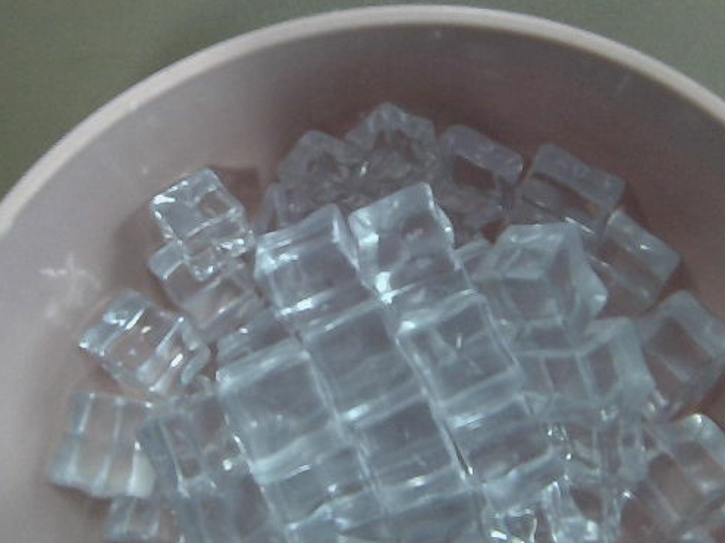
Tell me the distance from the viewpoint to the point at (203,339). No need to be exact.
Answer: 17 centimeters
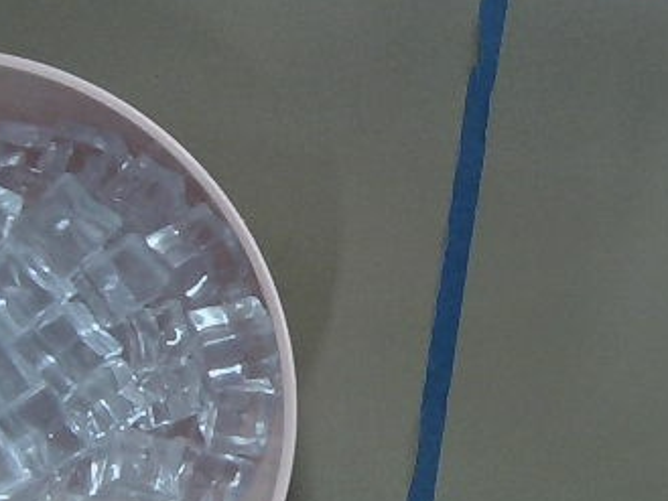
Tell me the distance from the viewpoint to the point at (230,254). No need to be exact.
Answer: 30 centimeters
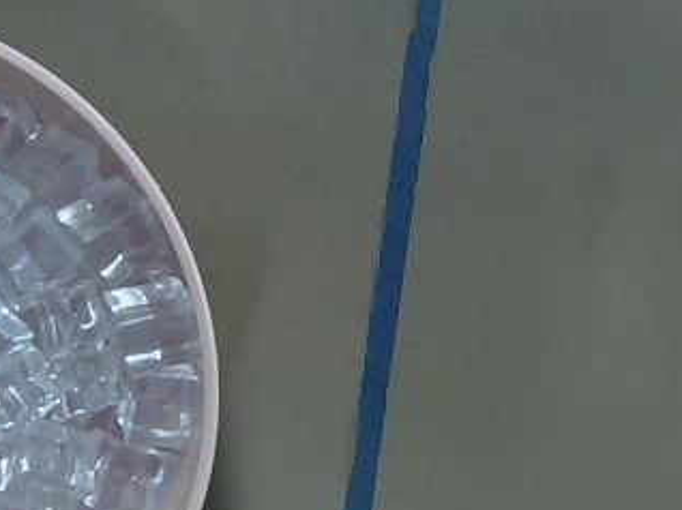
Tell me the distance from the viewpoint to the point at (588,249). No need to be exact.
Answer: 35 centimeters
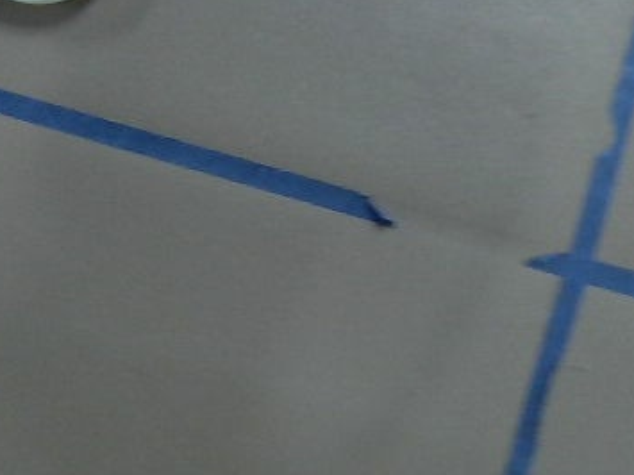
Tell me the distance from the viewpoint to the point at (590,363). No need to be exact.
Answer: 33 centimeters
